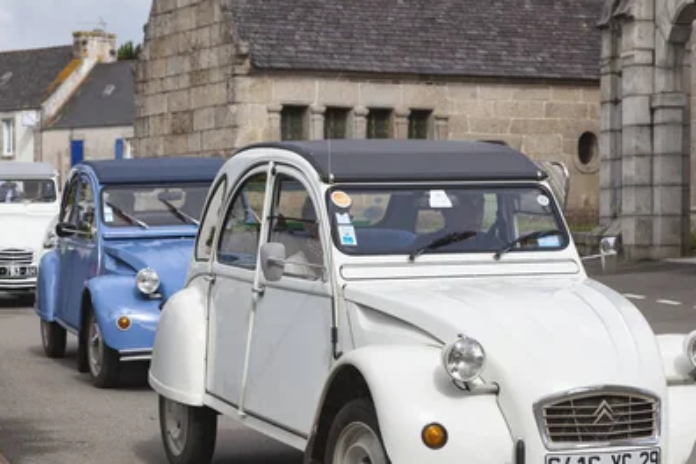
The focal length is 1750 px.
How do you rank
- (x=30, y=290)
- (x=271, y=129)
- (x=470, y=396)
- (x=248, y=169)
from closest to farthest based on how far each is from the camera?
(x=470, y=396), (x=248, y=169), (x=30, y=290), (x=271, y=129)

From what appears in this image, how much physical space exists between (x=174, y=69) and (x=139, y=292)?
101ft

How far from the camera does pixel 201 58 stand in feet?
140

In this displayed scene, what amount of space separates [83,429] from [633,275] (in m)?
15.4

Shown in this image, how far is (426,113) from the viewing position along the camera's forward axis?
42736 millimetres

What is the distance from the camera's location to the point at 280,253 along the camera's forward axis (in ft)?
28.5

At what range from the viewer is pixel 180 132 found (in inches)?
1767

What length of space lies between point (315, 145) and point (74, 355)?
8883 millimetres

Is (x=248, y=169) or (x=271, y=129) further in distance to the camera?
(x=271, y=129)

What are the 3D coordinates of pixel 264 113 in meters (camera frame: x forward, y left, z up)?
(40.83, 1.94, 2.76)

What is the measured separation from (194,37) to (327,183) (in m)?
35.0

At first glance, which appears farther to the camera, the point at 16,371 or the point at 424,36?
the point at 424,36

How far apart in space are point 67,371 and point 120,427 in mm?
3993

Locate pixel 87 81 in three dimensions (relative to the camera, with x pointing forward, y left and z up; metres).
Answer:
(78.31, 11.61, 6.68)

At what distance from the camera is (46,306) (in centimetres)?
1690

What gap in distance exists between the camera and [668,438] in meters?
7.33

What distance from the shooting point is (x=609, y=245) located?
375 inches

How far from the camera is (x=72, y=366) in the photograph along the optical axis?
53.6 feet

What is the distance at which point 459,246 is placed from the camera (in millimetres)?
8583

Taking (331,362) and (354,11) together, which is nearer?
(331,362)

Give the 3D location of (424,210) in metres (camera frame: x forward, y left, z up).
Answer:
(8.64, -0.38, 0.11)

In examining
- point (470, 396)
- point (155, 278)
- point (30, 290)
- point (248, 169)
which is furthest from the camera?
point (30, 290)

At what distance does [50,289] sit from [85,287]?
74.6 inches
